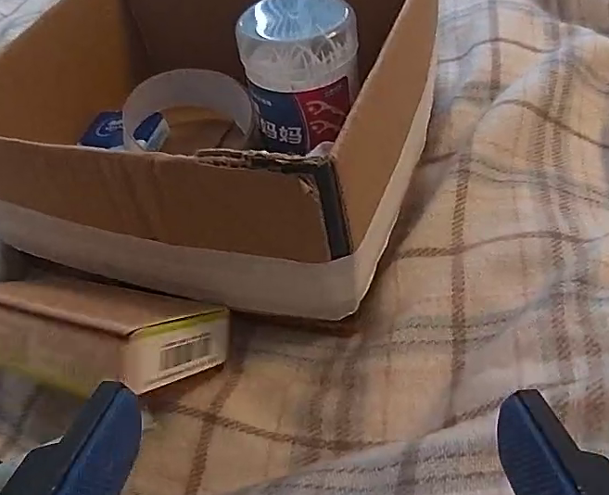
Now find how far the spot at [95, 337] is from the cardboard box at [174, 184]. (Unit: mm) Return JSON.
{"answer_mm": 62}
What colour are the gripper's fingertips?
They are dark blue and black.
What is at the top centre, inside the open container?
a clear tub of cotton swabs
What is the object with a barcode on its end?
It is a small closed carton.
